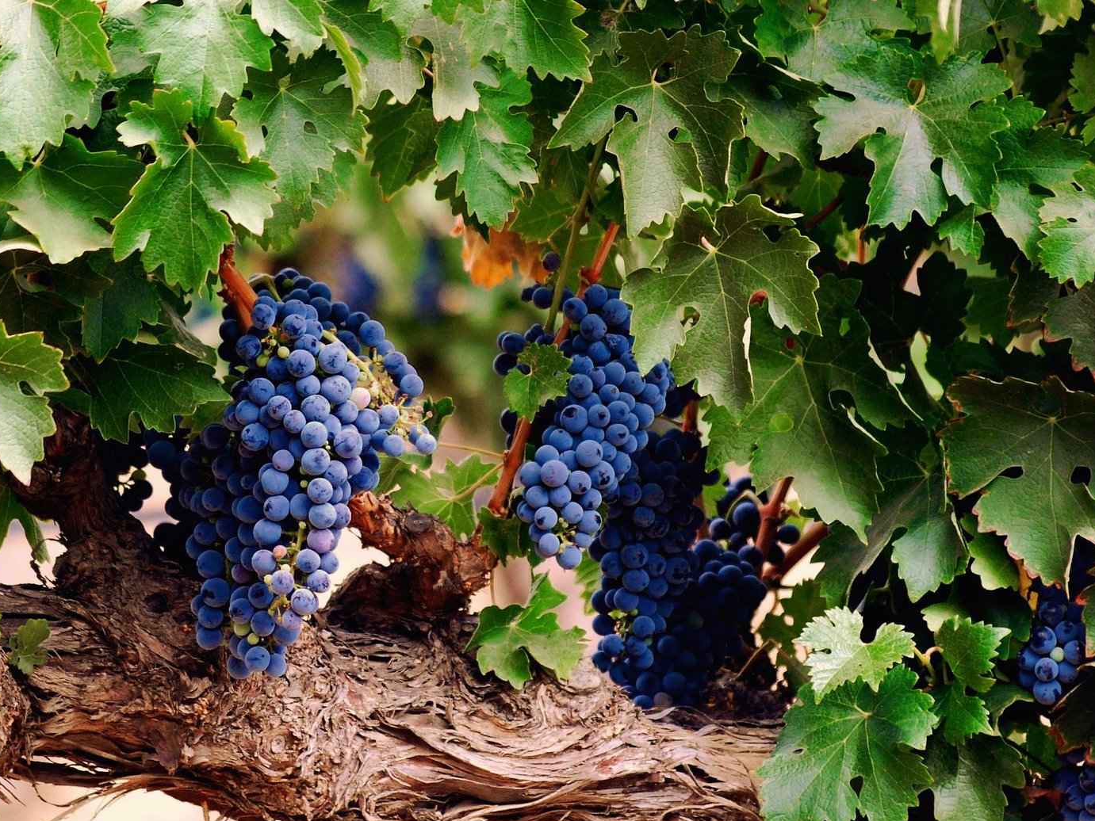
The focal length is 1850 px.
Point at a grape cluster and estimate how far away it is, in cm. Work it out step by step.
Pixel: (291, 463)
Opposite edges: (228, 670), (339, 302)
Size in pixels = √((339 − 228)² + (670 − 302)²) = 384 px
Real size ≈ 16.5 cm
Distance = focal length × real size / size in pixels = 1850 × 16.5 / 384 = 79.5 cm
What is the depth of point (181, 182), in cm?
74.1
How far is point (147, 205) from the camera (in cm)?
73.7
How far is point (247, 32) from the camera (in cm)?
73.8
